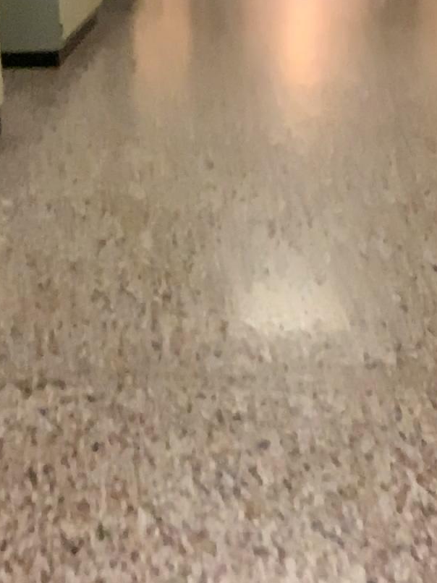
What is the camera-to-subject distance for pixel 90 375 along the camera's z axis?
302 cm

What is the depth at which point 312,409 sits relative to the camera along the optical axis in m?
2.86

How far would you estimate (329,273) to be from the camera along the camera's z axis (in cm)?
365

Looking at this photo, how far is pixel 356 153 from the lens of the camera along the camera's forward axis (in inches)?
187

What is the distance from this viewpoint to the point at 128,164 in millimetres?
4663

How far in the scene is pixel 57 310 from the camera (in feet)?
11.2

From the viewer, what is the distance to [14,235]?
156 inches

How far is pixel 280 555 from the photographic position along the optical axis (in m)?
2.31

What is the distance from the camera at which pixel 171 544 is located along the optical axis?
234 centimetres
